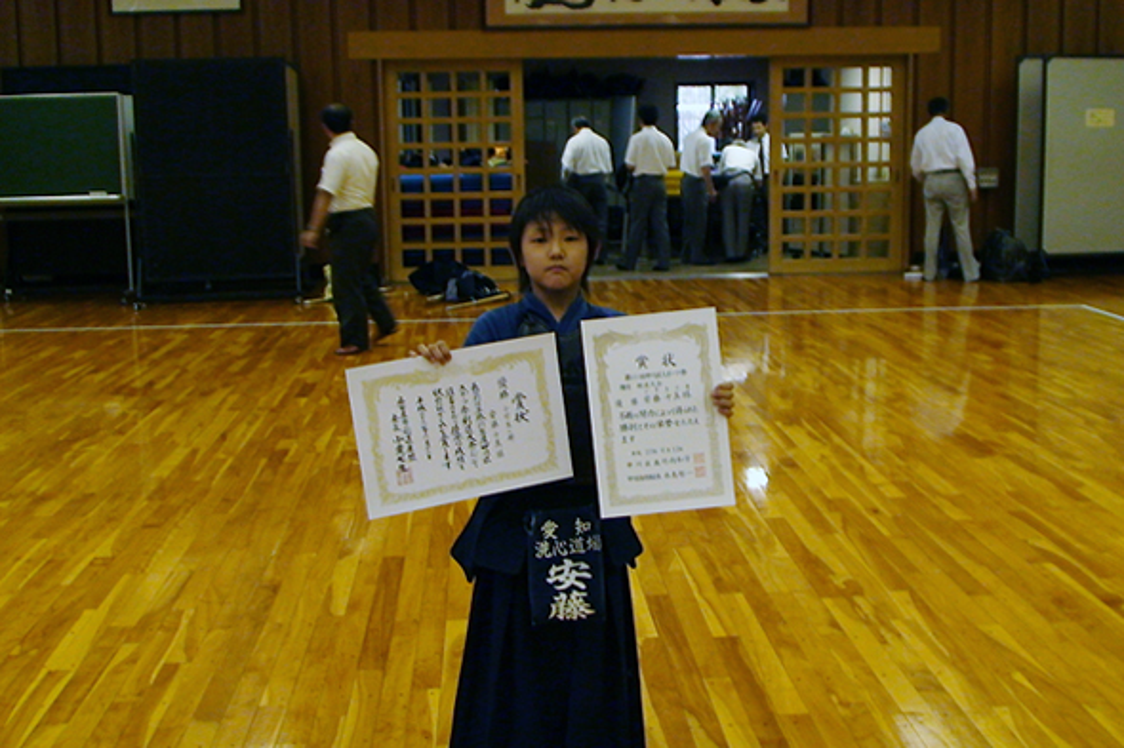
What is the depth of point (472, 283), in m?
9.922
